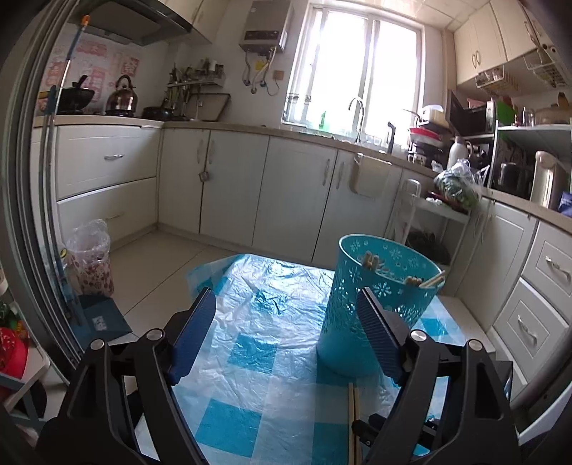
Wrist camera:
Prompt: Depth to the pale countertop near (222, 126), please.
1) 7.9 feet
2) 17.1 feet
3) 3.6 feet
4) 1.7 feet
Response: 3

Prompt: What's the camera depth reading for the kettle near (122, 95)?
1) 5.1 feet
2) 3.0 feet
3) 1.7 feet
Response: 2

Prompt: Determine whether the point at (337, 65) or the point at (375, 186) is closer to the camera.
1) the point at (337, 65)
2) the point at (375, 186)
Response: 2

